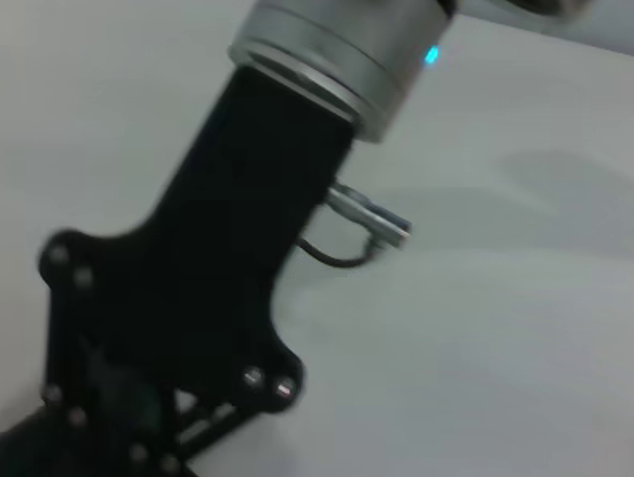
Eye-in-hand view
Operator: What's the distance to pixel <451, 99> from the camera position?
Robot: Around 70.3 cm.
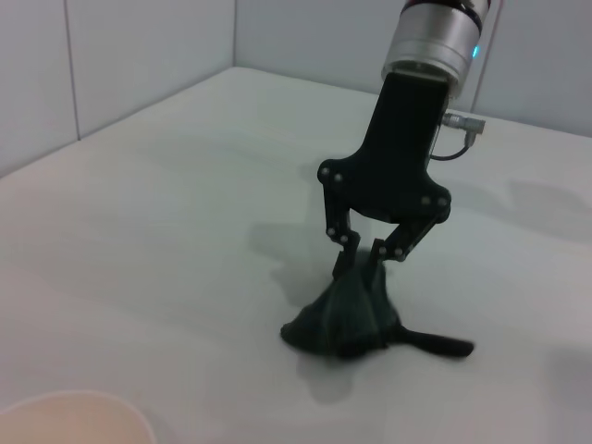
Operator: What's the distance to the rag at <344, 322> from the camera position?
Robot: Around 37.5 cm.
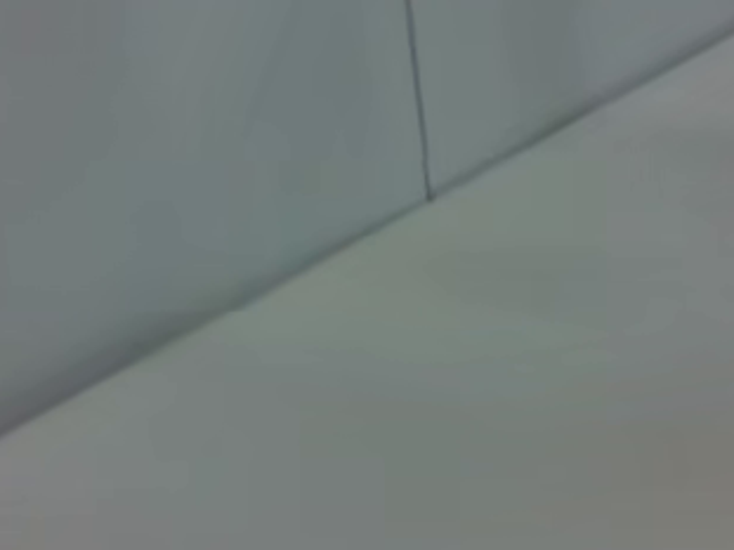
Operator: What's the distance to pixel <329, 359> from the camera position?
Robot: Around 48.3 cm.
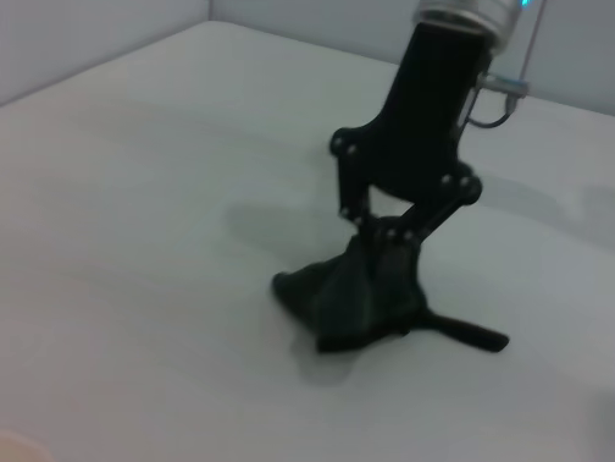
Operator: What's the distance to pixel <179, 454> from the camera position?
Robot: Around 34.0 cm.
